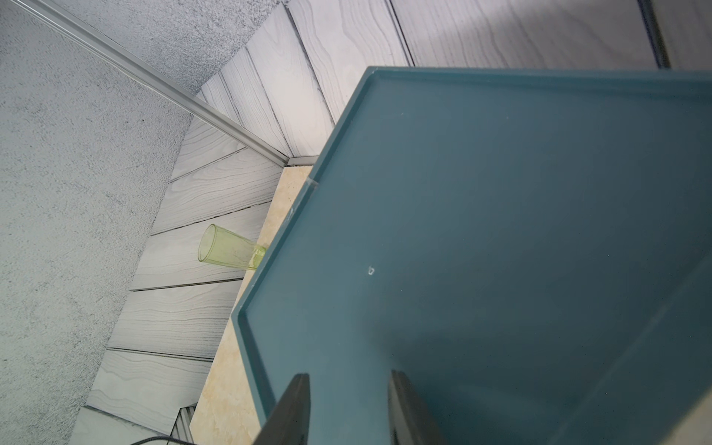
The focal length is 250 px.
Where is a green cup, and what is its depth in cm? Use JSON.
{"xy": [228, 249], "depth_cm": 56.3}
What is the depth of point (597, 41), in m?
0.200
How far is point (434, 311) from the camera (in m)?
0.097
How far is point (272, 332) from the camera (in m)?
0.160
